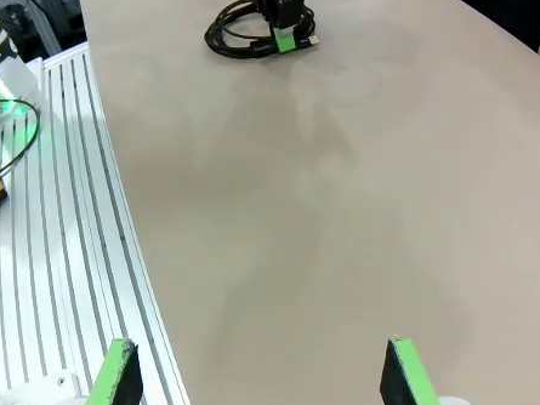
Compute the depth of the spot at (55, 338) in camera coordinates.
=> 50.2 cm
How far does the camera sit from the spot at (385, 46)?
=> 56.2 cm
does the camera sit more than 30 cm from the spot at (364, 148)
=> yes
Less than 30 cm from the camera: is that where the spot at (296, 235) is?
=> no
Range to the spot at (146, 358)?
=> 47.9 cm
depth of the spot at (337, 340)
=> 32.6 cm
